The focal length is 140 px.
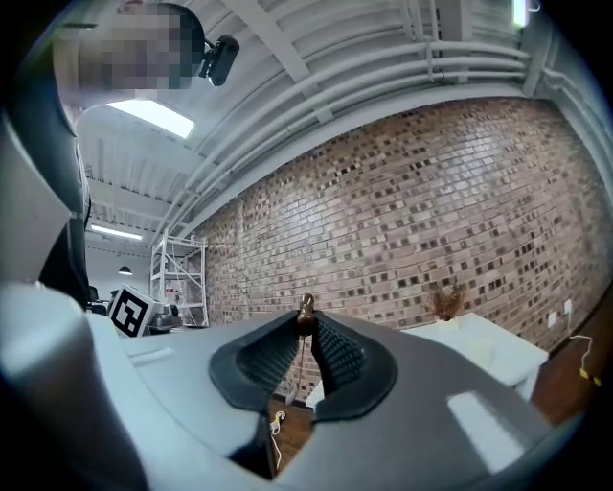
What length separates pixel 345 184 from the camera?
3.427 feet

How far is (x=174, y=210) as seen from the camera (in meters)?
2.35

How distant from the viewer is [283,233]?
1247 millimetres

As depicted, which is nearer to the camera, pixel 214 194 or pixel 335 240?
pixel 335 240

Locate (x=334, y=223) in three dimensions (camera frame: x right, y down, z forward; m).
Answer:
(0.193, -0.131, 1.036)

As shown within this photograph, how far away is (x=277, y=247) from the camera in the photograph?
1.25m

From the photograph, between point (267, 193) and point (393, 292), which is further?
point (267, 193)

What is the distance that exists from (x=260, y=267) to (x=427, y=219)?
4.501 feet

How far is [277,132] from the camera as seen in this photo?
122.5 cm

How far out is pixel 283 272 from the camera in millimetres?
1178

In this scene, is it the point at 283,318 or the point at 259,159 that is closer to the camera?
the point at 283,318

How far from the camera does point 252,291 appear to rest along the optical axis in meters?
1.31

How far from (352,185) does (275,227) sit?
753mm

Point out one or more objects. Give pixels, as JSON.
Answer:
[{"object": "spoon", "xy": [305, 315]}]

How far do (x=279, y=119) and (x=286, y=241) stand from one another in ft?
3.55

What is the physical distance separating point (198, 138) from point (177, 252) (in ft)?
5.83

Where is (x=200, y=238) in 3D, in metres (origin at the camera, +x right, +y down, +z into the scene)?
(-1.781, -0.059, 2.084)

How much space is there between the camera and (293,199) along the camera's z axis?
125.5 cm
